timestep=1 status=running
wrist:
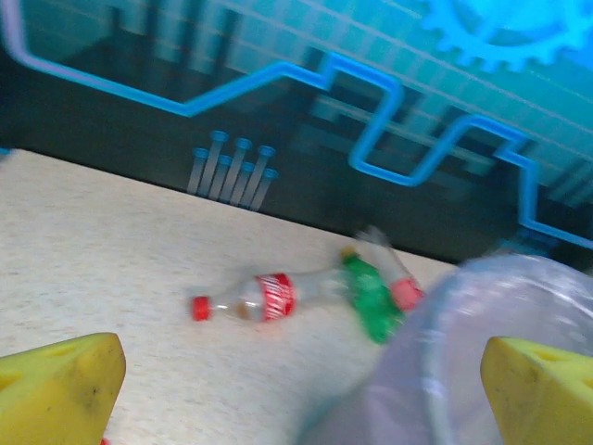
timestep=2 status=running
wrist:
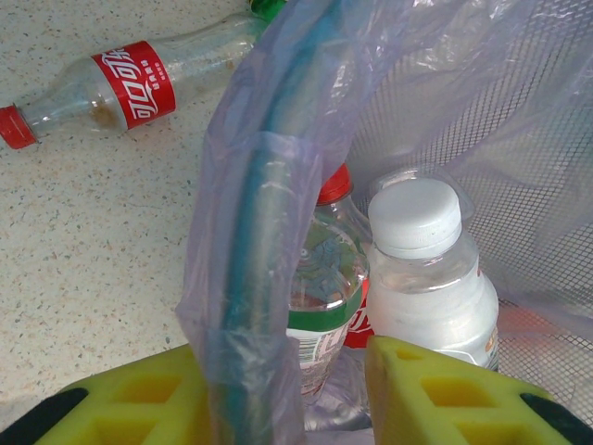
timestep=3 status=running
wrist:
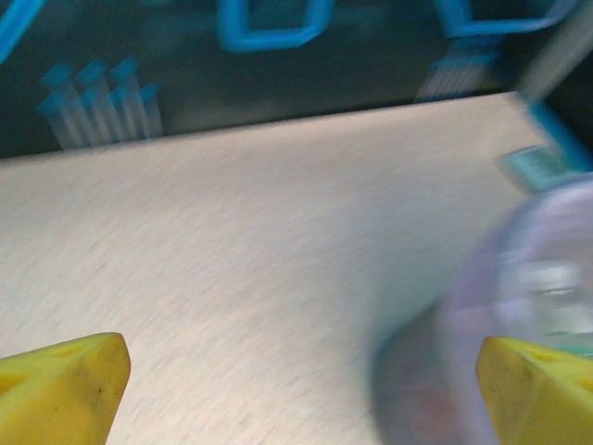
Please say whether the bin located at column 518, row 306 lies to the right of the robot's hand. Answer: yes
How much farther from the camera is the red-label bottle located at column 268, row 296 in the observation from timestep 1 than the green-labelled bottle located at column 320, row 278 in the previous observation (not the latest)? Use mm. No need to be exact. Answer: 305mm
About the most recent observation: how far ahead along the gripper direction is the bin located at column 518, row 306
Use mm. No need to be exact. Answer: 92mm
